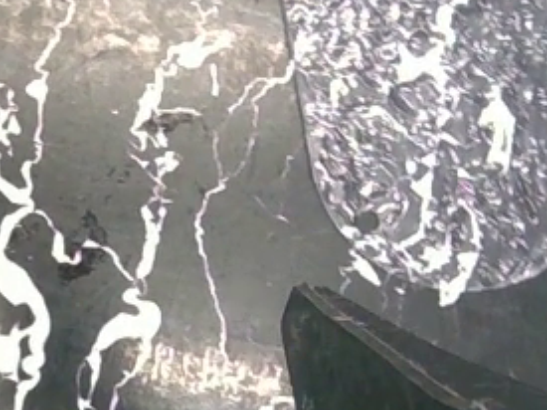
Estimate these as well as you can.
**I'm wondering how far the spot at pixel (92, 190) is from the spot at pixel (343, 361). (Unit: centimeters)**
Around 19.5 centimeters, point to point.

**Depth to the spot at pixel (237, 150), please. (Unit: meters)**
I'd say 0.319 meters.

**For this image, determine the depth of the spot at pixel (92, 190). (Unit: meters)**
The spot at pixel (92, 190) sits about 0.306 meters away.

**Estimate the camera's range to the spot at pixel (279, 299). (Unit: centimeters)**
32.8 centimeters.

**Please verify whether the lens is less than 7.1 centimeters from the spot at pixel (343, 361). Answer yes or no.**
no

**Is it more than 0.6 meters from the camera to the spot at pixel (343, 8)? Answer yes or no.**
no

